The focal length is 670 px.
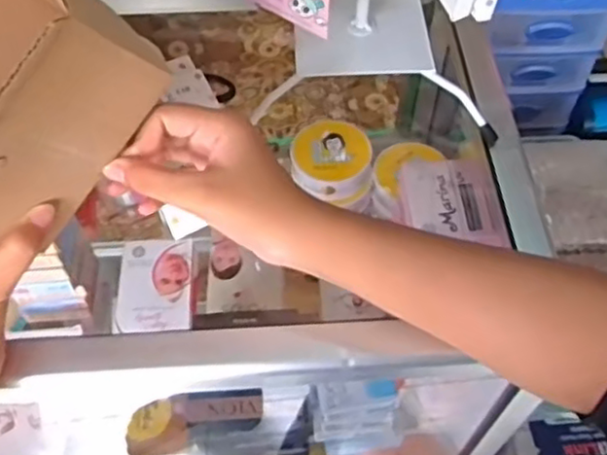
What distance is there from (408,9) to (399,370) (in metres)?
0.291

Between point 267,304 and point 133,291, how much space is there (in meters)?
0.136

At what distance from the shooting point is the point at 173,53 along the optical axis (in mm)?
2003

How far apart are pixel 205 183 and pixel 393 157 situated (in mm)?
377

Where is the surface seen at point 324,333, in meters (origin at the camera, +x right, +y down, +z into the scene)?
(0.014, 0.070, 0.450)

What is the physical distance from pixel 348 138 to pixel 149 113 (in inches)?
12.93

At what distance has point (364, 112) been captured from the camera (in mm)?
1855

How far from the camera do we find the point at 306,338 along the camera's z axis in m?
0.449

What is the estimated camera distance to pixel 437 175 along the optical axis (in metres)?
0.546

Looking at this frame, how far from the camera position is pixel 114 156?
38.0 cm

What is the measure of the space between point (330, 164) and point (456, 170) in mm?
152

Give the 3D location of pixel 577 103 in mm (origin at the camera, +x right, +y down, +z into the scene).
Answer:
(305, -139, 723)

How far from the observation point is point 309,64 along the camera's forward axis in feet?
1.676

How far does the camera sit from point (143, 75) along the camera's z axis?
1.164 feet

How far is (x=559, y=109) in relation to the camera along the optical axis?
0.730 metres

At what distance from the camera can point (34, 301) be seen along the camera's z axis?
64.1 cm

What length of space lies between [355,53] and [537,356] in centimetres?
26.6

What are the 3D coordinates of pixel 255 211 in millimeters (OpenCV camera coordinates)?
(-27, -10, 376)
